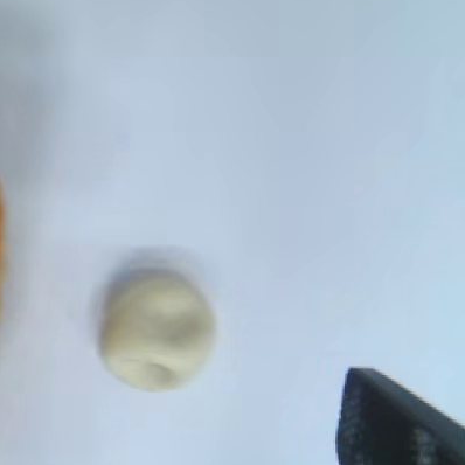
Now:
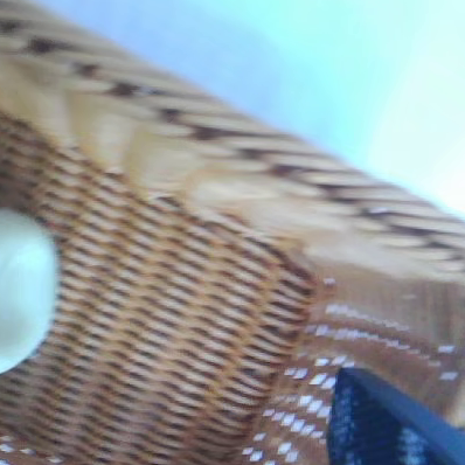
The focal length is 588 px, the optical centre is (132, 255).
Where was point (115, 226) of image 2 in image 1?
out of view
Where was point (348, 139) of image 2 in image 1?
out of view
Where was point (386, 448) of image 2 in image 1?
on the gripper
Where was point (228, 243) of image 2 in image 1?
out of view
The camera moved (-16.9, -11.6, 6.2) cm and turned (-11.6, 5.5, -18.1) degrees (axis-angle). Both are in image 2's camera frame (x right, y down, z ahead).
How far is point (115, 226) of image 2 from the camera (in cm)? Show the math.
Match in image 1: out of view, so can't triangulate
Depth by eye ≈ 23.9 cm
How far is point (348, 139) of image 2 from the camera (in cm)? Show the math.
Match in image 1: out of view, so can't triangulate
Depth by eye ≈ 24.1 cm
